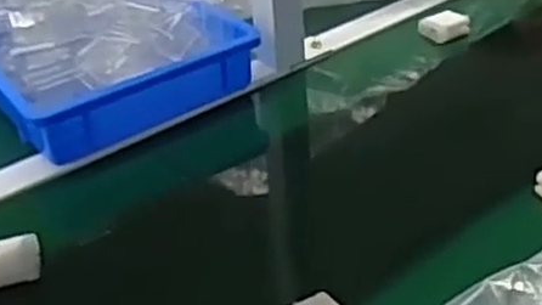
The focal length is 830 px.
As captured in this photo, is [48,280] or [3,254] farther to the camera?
[48,280]

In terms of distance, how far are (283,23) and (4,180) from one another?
0.312m

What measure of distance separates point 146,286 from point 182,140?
14.9 cm

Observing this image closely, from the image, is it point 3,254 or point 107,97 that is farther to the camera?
point 107,97

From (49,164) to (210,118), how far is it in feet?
0.566

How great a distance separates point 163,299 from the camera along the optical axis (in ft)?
2.842

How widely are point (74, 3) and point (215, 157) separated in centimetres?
22.9

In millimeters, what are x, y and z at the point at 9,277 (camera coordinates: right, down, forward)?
(-196, 93, 653)

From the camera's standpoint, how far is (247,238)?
1.069 m

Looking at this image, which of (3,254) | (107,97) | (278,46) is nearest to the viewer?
(3,254)

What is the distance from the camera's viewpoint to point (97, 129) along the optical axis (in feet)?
2.569

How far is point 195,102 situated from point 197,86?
1.9 cm

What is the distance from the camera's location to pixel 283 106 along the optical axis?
35.98 inches

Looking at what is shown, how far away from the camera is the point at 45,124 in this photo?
739 mm

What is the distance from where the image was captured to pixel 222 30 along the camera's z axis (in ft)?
2.743

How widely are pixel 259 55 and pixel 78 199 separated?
23.9 cm

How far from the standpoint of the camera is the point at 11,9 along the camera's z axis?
0.902 metres

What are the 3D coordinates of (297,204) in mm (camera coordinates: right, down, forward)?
(32, 61, 992)

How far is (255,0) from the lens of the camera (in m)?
0.871

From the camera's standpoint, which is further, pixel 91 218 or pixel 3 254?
pixel 91 218

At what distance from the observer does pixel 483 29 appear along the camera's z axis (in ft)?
3.629

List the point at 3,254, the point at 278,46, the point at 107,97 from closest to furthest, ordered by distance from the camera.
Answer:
the point at 3,254 < the point at 107,97 < the point at 278,46

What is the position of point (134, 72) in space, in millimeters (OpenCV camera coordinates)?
(-128, -76, 788)
